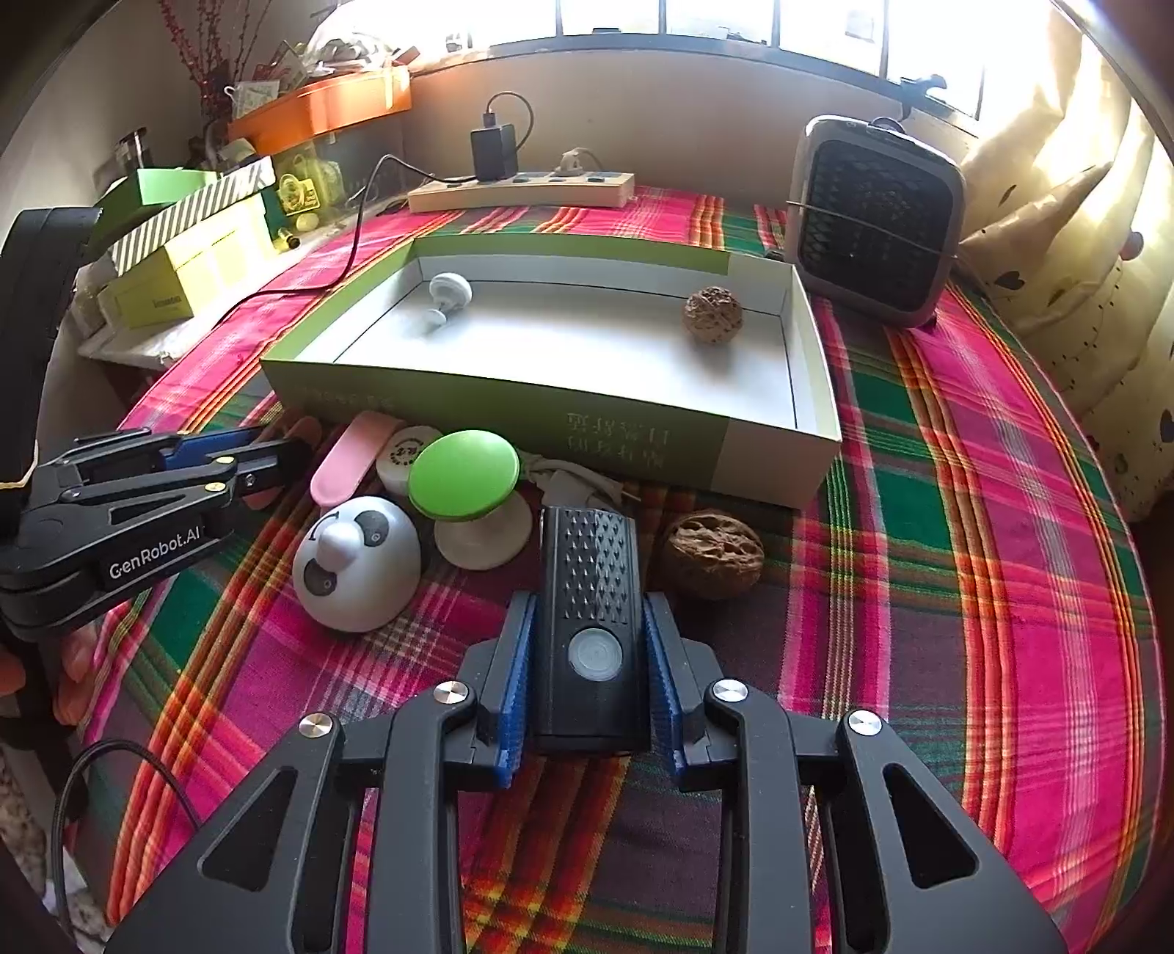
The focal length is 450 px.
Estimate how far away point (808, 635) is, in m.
0.121
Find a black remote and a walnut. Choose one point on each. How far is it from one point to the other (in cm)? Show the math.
Black remote: at (588, 687), depth ≈ 9.7 cm
Walnut: at (711, 316), depth ≈ 19.3 cm
Gap in the image plane ≈ 13.9 cm
Depth gap = 19.3 - 9.7 = 9.6 cm
Total distance = √(gap in the image plane² + depth gap²) = √(13.9² + 9.6²) = 16.9 cm
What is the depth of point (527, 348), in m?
0.213
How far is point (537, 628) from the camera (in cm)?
10.4
